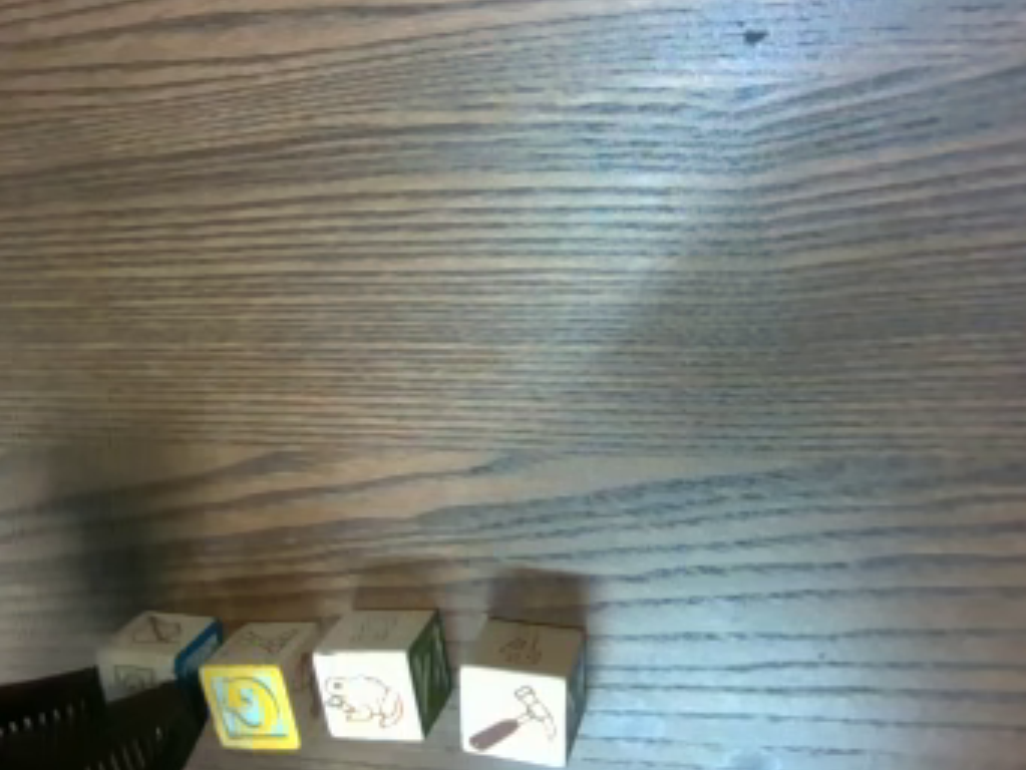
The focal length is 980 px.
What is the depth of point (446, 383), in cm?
27.7
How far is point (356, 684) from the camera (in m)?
0.287
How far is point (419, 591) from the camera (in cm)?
30.4
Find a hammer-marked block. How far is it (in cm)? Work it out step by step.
Pixel: (522, 675)
Edge pixels: (514, 758), (530, 624)
Size in pixels = √((530 − 514)² + (758 − 624)²) = 135 px
Physical size ≈ 3.9 cm
Depth = focal length × physical size ÷ size in pixels = 980 × 3.9 ÷ 135 = 28.3 cm
